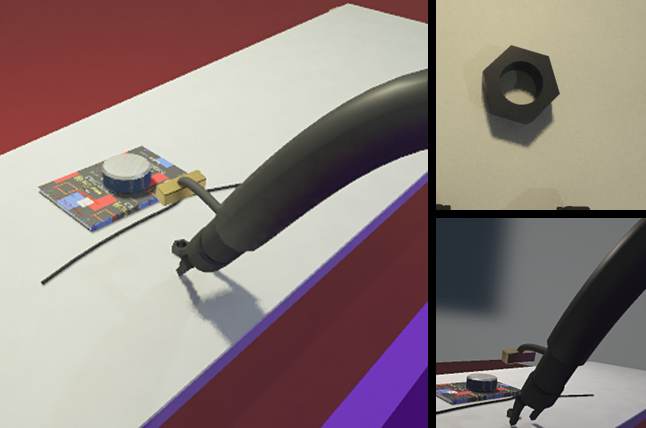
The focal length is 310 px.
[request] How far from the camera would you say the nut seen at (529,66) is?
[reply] 4.6 inches
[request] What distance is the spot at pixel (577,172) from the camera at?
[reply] 5.0 inches
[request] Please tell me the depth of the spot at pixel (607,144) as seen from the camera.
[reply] 5.1 inches
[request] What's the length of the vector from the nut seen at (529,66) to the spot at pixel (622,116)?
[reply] 1.8 inches
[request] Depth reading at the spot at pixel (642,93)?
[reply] 5.4 inches
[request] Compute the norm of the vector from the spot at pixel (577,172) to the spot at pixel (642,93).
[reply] 1.7 inches
